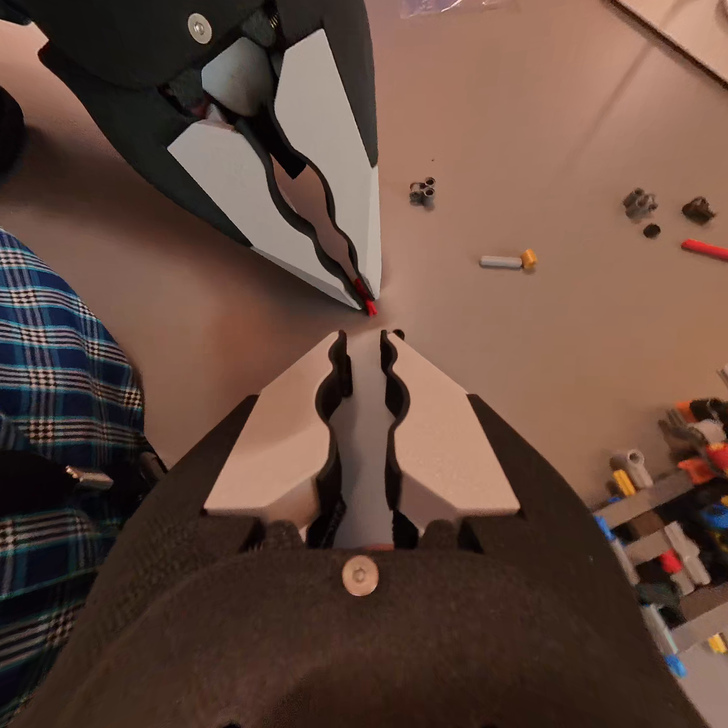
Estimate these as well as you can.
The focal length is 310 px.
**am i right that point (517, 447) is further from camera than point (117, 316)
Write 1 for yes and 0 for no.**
0

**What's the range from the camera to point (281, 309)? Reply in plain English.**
Point (281, 309) lies at roughly 175mm from the camera.

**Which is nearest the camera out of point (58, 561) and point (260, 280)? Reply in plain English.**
Of point (58, 561) and point (260, 280), the shallower in depth is point (58, 561).

